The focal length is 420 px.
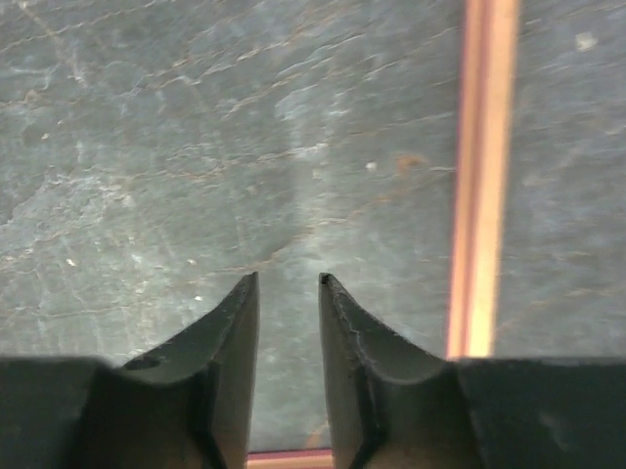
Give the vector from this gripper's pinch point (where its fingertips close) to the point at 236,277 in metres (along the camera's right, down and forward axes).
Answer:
(-0.039, 0.010, 0.112)

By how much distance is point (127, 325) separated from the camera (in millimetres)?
260

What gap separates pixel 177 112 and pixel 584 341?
30.4 centimetres

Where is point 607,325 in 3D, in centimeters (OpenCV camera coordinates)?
(20.0, 6.2, 29.4)

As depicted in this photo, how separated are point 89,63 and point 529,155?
0.860ft

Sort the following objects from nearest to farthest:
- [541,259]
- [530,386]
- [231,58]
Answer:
[530,386]
[231,58]
[541,259]

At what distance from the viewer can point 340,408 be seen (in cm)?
8.5

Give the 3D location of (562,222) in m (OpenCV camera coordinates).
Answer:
(0.158, -0.008, 0.275)

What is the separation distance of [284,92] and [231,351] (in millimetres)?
190

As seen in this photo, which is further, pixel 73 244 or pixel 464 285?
pixel 464 285

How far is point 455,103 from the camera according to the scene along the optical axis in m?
0.252

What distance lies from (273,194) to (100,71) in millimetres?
118

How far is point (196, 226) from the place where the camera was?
0.825 feet

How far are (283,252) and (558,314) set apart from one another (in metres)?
0.189

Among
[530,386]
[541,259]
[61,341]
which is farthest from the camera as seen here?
[541,259]

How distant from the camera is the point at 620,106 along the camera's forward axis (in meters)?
0.262

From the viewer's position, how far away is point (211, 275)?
0.259m

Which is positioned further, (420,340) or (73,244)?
(420,340)

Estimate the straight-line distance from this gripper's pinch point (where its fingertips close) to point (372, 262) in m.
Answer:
0.127

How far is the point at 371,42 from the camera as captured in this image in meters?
0.240

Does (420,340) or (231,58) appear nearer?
(231,58)

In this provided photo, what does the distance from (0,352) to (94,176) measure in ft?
0.427

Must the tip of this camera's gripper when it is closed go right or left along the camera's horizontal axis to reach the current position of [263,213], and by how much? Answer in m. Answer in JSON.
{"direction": "left", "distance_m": 0.021}

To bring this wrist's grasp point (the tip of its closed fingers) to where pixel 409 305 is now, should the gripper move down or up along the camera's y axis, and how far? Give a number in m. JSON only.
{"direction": "down", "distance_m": 0.029}

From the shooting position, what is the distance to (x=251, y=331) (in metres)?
0.112

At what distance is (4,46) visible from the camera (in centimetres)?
22.0

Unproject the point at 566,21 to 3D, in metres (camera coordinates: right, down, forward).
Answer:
(0.146, -0.122, 0.249)
